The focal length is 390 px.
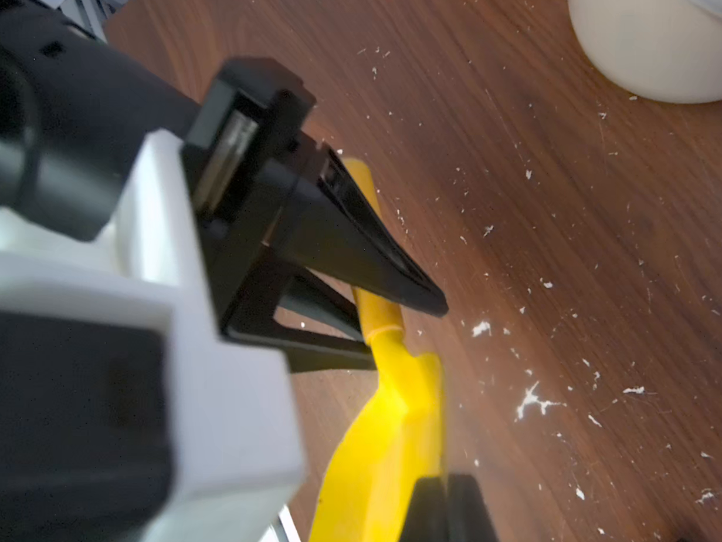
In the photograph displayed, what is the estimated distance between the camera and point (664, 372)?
0.23 m

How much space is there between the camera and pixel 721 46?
18.3 cm

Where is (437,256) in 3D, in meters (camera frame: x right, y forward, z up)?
(0.062, 0.302, 0.010)

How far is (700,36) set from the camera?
18.1 centimetres

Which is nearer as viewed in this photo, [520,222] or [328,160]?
[328,160]

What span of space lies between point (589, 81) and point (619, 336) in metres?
0.18

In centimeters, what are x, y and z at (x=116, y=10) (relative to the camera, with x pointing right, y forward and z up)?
(-30.5, 56.8, 31.0)

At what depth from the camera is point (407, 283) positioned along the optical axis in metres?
0.15

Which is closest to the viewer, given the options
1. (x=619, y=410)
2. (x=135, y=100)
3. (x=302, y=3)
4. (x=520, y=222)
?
(x=135, y=100)

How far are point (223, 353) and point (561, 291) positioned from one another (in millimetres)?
253

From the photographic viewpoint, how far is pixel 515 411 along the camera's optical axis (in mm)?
257

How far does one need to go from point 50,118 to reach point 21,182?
1.7 centimetres

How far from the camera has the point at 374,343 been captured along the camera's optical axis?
158 mm

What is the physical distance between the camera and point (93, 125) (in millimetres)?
114

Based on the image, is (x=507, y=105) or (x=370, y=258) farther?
(x=507, y=105)

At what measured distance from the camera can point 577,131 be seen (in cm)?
27.9

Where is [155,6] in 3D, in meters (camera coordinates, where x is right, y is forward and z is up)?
(-0.227, 0.498, 0.281)

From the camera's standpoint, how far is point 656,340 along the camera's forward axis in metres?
0.23

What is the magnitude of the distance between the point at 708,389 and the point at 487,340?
14.1cm

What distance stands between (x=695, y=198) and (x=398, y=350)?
242 mm

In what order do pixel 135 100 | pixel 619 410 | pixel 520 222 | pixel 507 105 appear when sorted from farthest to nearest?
pixel 507 105 → pixel 520 222 → pixel 619 410 → pixel 135 100

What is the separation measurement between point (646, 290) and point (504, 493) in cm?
16.0

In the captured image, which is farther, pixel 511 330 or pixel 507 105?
pixel 507 105
